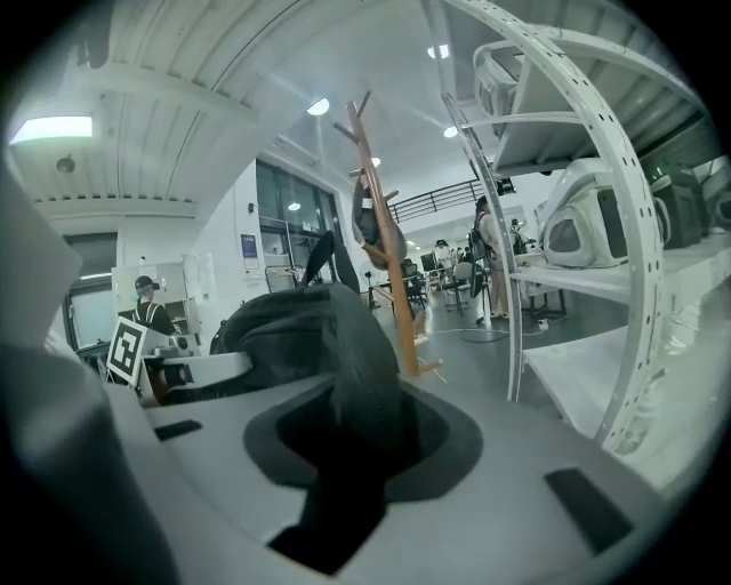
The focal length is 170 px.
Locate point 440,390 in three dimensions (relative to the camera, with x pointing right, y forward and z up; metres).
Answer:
(0.496, 0.973, -0.661)

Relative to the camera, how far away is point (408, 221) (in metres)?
5.765

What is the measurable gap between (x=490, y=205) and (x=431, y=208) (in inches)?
224.18

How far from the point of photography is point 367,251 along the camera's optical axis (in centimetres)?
40.6

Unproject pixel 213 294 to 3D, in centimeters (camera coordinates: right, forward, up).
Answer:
(-205.2, 189.5, -7.3)

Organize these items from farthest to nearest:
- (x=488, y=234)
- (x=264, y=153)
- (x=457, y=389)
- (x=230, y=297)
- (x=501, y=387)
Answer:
(x=264, y=153) > (x=230, y=297) > (x=488, y=234) > (x=457, y=389) > (x=501, y=387)

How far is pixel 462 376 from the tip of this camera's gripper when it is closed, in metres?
1.328

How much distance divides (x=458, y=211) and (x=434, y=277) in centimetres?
262.2

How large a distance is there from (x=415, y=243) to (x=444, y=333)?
4.483 meters

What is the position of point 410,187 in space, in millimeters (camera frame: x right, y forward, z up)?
(1636, 5440, 3554)

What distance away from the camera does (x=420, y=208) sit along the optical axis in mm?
5527

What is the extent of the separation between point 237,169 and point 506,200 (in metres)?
6.460

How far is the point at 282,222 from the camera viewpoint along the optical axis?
3.850 m

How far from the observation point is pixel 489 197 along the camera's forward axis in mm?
546

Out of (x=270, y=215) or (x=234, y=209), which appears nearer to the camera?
(x=234, y=209)

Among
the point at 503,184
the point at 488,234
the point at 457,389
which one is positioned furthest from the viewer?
the point at 503,184

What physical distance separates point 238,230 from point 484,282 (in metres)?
4.095

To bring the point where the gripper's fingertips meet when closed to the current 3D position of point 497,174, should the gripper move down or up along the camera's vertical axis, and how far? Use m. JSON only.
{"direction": "up", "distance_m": 0.512}

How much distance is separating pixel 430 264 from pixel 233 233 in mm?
4418

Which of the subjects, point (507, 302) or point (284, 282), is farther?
point (284, 282)

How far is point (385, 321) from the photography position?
141.00 inches

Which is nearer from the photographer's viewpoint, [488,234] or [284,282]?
[488,234]

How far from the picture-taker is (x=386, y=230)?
43.9cm

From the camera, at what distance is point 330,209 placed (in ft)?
18.961

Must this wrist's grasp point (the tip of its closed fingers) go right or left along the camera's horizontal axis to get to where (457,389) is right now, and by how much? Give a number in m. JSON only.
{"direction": "right", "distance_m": 0.617}

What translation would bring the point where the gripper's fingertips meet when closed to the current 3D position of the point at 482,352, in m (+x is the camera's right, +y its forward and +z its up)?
(1.035, 1.164, -0.500)

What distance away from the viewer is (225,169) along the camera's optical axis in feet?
4.642
